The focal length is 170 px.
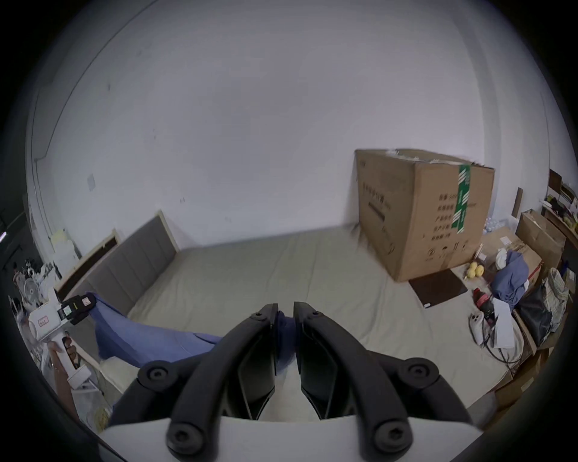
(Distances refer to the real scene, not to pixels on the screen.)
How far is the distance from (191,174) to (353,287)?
119.8 centimetres

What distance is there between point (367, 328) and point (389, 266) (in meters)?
0.327

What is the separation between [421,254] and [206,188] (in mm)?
1277

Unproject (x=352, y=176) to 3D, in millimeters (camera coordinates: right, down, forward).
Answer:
(407, -351, 1009)

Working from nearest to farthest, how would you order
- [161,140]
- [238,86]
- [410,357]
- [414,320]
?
[410,357]
[414,320]
[238,86]
[161,140]

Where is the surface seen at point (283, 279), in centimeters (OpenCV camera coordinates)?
(-2.6, 23.0, 79.6)

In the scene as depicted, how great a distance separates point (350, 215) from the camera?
3.715 ft

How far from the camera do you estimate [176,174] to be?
102.3 cm

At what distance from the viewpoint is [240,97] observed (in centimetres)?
78.8

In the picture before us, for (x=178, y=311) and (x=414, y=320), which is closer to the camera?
(x=414, y=320)

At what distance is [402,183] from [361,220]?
1.918ft

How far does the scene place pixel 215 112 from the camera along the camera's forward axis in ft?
2.730

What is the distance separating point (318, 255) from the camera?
2.989ft

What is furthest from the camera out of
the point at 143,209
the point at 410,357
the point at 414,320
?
the point at 143,209

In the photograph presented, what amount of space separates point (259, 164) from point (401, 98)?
103.8 centimetres

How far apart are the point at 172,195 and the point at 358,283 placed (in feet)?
4.457

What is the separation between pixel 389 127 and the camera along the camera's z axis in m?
0.826

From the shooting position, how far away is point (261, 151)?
95.7 centimetres

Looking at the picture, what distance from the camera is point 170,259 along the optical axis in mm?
1178

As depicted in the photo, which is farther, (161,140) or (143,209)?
(143,209)

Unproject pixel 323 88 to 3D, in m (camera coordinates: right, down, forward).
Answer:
(0.197, -0.824, 0.746)

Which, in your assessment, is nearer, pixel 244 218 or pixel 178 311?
pixel 178 311

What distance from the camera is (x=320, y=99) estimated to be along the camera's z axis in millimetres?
785
